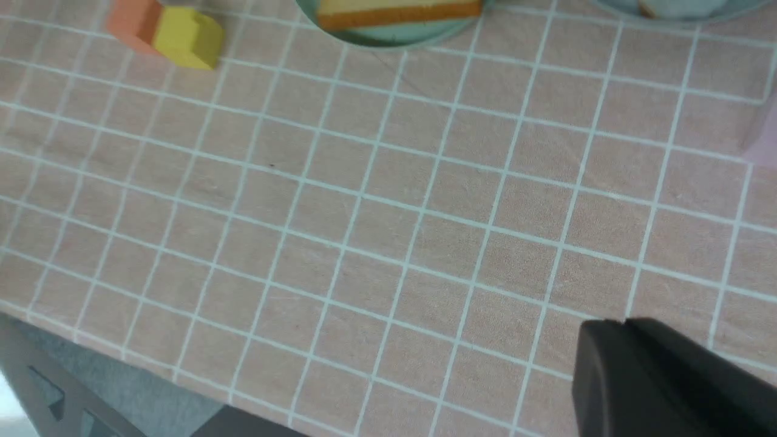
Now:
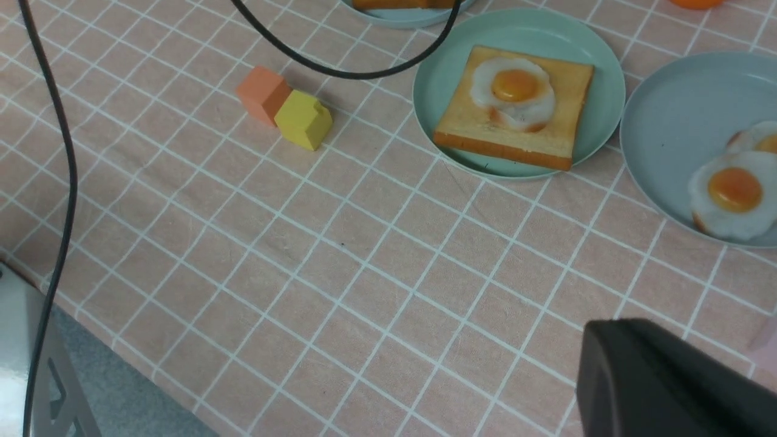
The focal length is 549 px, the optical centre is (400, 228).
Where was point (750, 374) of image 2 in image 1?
[748, 178]
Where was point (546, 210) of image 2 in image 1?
[483, 59]
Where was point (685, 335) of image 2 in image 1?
[666, 155]
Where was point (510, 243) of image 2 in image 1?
[452, 109]
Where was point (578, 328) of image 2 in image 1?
[546, 181]
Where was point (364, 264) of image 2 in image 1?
[302, 181]
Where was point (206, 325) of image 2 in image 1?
[158, 293]
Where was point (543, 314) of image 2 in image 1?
[505, 177]
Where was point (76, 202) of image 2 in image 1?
out of view
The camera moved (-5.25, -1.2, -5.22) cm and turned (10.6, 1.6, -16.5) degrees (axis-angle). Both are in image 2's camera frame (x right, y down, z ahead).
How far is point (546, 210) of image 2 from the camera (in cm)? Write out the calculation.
In image 1: (483, 59)
Lens distortion: small
With the camera's turn undone = (483, 59) rotated by (-10.6, -1.6, 16.5) degrees = (494, 191)
Disparity in x = 494 − 546 = -52 px
Pixels from centre = 494 − 400 = 94 px
Depth = (focal length × move right − pixels from centre × move ahead) / disparity = (549 × (-5.25) − 94 × (-5.22)) / (-52) = (-2882.25 − (-490.68)) / (-52) = -2391.57 / (-52) = 46.0 cm
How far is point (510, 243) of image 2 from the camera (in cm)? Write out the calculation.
In image 1: (452, 109)
Lens distortion: small
With the camera's turn undone = (452, 109) rotated by (-10.6, -1.6, 16.5) degrees = (452, 228)
Disparity in x = 452 − 510 = -58 px
Pixels from centre = 452 − 400 = 52 px
Depth = (focal length × move right − pixels from centre × move ahead) / disparity = (549 × (-5.25) − 52 × (-5.22)) / (-58) = (-2882.25 − (-271.44)) / (-58) = -2610.81 / (-58) = 45.0 cm
